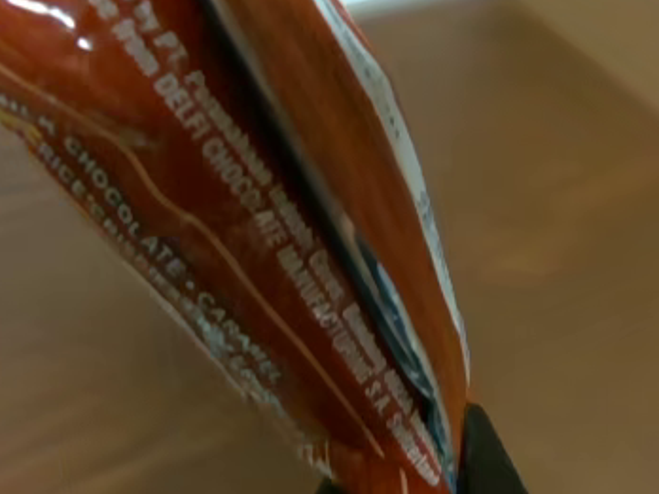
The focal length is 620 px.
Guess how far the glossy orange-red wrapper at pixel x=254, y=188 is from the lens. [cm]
6cm
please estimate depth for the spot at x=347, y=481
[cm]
7cm
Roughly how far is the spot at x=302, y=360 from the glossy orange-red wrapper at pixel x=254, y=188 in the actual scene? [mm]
21mm
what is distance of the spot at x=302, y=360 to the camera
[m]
0.07m
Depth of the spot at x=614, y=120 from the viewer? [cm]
55cm
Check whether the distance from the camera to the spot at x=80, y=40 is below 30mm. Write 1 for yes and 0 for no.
0
